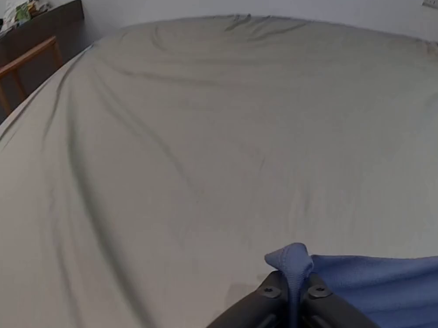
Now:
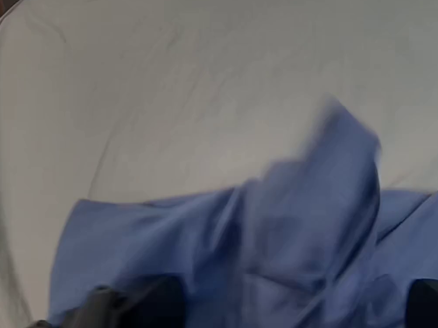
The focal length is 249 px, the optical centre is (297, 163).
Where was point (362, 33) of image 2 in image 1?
out of view
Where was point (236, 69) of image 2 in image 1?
[362, 243]
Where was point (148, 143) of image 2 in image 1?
hidden
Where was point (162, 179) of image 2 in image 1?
out of view
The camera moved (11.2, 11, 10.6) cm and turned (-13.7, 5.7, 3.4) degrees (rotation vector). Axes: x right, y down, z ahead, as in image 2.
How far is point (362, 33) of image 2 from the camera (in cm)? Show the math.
In image 1: out of view, so can't triangulate
Depth: about 28.5 cm
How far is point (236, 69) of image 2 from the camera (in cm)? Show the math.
In image 1: (362, 243)
Lens distortion: too large to triangulate
Depth: about 21.6 cm
